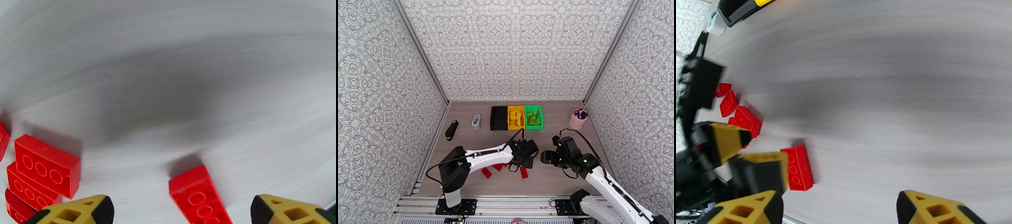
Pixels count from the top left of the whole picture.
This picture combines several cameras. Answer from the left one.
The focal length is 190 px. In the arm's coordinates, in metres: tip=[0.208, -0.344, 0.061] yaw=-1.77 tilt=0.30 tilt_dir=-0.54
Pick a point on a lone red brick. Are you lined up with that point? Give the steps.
Lone red brick: pixel (201, 201)
Where the gripper would land: (171, 168)
Error right in the image ≈ 0.019 m
Error up in the image ≈ -0.017 m
Image right, in the arm's axes = (cos(yaw), sin(yaw)) = (cos(-1.77), sin(-1.77)) = (-0.198, -0.980)
Image up, in the arm's axes = (-sin(yaw), cos(yaw)) = (0.980, -0.198)
Move = error right × image right + error up × image up = 0.019 × (-0.198, -0.980) + (-0.017) × (0.980, -0.198) = (-0.020, -0.015) m
Target = tip + move = (0.208, -0.344) + (-0.020, -0.015) = (0.188, -0.359) m
Distance to move = √((-0.020)² + (-0.015)²) = 0.025 m
Lined up (within 0.02 m)? 0.025 ≥ 0.02, so no
